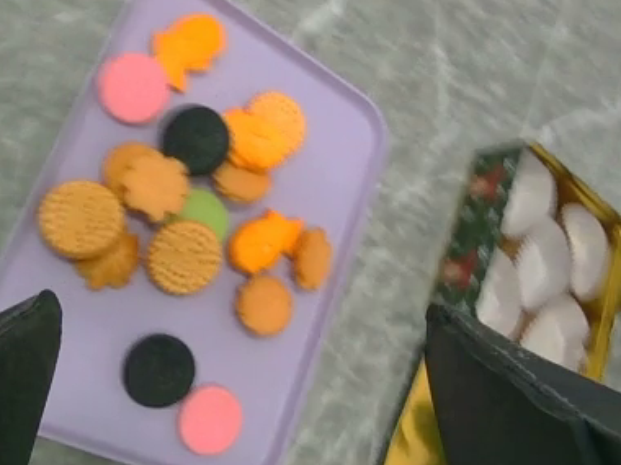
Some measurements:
Which is the closer one to the gripper tips, the purple tray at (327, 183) or the black cookie at (160, 363)? -> The black cookie
Does the pink cookie at (131, 79) appear on the left or right relative to the tool tip? -> Left
Quick check: fingertips to the pink cookie at (131, 79), along the approach axis, how far? -> 252 millimeters
